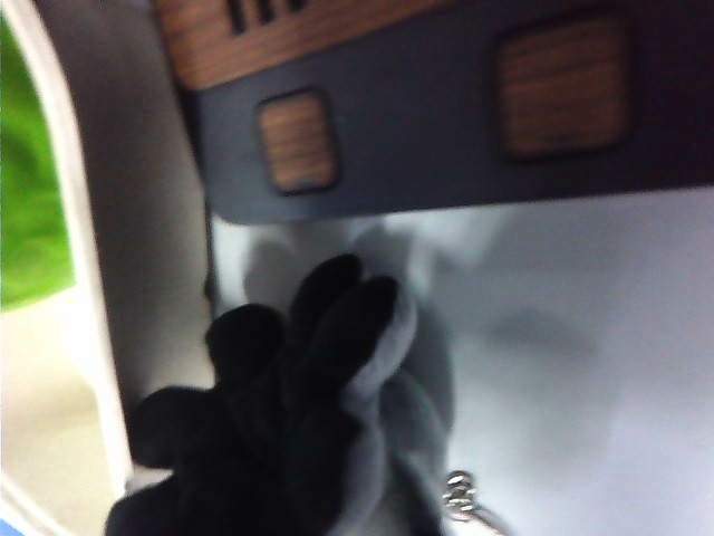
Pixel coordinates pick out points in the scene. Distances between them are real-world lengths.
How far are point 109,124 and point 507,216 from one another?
0.079 metres

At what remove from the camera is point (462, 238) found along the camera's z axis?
0.365 ft

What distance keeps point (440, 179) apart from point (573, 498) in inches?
3.60

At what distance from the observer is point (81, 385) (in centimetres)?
20.6

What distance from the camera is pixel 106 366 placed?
0.334ft

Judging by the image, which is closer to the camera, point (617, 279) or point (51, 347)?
point (617, 279)

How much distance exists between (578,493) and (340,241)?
0.270 feet

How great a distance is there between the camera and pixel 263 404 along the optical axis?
0.091m

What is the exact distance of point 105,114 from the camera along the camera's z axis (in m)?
0.094

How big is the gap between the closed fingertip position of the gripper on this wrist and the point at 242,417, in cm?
1.7

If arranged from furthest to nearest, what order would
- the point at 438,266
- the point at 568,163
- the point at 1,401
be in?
the point at 1,401 → the point at 438,266 → the point at 568,163

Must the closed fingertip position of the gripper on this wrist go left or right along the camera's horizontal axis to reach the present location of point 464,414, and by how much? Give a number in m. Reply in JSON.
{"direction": "right", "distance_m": 0.035}

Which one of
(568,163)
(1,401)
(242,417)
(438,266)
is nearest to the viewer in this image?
(568,163)

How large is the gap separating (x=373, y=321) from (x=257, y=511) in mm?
36

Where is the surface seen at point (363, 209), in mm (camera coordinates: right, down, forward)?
(0, -9, 82)

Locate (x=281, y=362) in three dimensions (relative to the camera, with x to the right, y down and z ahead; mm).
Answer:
(-16, 18, 98)

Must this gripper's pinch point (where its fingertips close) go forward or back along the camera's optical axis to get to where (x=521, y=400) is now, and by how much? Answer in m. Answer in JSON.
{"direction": "forward", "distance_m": 0.023}

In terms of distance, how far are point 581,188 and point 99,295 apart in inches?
3.36

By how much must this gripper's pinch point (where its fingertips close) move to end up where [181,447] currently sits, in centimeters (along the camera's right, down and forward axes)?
(-2.6, -0.3, 0.2)

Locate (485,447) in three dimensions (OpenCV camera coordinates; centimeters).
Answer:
(3.1, 4.6, 12.9)

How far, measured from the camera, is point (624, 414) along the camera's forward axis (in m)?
0.107

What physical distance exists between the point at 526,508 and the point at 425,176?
0.323ft

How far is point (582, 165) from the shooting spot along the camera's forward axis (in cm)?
6.1

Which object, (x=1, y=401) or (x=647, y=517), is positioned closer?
(x=647, y=517)

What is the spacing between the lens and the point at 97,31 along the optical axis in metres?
0.091

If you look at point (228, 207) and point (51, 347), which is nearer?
point (228, 207)

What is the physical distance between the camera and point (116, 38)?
3.73 inches
